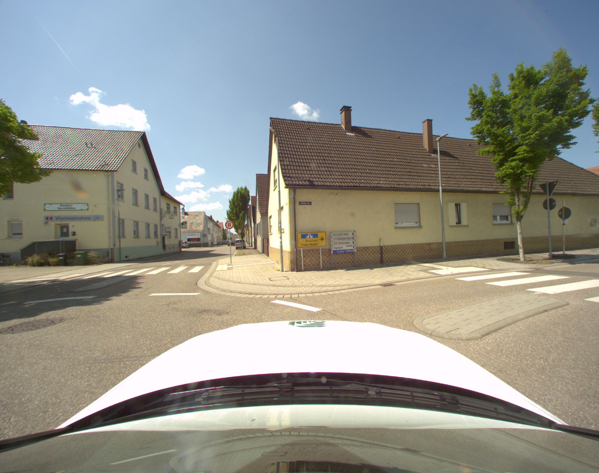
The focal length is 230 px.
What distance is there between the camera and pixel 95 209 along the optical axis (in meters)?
19.7

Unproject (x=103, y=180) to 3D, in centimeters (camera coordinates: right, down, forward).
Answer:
(-1679, -471, 1986)

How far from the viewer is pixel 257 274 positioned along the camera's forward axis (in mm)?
9843

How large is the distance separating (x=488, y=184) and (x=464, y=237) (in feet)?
12.6

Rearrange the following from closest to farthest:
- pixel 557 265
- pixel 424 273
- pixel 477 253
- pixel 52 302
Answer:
1. pixel 52 302
2. pixel 424 273
3. pixel 557 265
4. pixel 477 253

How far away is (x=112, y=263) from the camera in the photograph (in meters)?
19.5

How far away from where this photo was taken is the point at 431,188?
12052mm

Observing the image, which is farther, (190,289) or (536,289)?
(190,289)

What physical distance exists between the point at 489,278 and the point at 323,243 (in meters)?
6.05

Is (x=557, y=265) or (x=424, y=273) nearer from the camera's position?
(x=424, y=273)

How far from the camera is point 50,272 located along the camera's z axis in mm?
14868

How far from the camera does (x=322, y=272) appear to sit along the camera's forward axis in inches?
384

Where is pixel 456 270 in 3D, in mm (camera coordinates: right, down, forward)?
(6344, 1357, 8982)

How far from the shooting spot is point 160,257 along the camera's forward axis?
25275mm

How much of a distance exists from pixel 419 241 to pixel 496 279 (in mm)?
5120

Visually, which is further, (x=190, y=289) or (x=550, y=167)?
(x=550, y=167)

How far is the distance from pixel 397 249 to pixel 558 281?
19.0ft

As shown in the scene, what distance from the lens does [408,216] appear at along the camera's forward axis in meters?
12.1

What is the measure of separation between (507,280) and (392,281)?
3.40 metres

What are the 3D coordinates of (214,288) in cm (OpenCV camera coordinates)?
(-289, 174, 785)

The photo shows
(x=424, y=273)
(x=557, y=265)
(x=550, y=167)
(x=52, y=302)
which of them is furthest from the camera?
(x=550, y=167)

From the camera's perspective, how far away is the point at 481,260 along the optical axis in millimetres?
11180

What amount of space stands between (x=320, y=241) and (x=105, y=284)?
8.55 m
